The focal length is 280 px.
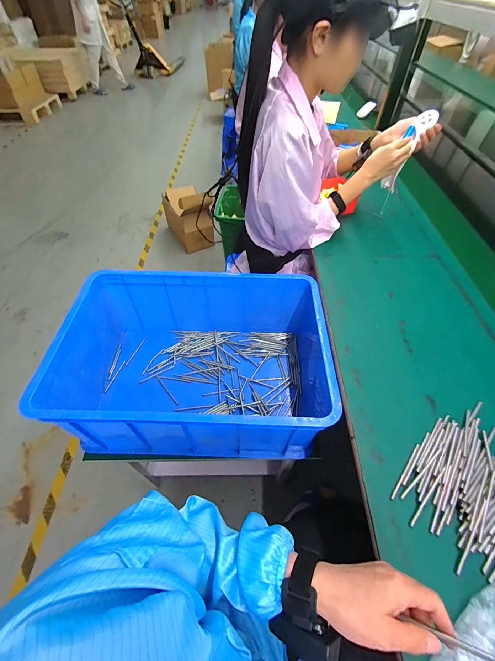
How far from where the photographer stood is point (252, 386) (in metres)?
0.82

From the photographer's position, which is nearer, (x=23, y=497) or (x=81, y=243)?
(x=23, y=497)

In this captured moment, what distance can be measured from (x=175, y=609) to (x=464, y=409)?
1.813ft

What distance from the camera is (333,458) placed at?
1.06 meters

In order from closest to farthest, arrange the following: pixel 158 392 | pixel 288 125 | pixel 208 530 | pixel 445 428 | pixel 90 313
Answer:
pixel 208 530
pixel 445 428
pixel 288 125
pixel 90 313
pixel 158 392

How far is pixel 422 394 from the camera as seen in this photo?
1.796 ft

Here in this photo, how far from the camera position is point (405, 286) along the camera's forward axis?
726mm

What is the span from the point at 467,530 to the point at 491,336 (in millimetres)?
412

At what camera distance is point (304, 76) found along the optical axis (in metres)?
0.63

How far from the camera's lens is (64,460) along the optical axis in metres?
1.19

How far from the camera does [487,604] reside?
0.35m

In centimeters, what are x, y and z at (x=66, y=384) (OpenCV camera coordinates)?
(-41.1, 12.1, 64.5)

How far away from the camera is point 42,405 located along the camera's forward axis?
0.57 meters

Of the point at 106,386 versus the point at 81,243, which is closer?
the point at 106,386

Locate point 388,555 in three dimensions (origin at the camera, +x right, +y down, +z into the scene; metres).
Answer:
(0.195, 0.311, 0.395)

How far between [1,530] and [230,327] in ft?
3.76

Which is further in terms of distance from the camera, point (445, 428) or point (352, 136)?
point (352, 136)

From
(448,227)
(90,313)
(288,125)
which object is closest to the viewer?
(288,125)

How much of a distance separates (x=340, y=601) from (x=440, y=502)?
253 mm

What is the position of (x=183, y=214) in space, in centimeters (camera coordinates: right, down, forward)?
(-41.4, -74.8, 184.3)

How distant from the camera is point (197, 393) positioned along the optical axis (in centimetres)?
80.9

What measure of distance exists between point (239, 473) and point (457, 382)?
33.72 inches

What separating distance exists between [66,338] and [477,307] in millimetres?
955
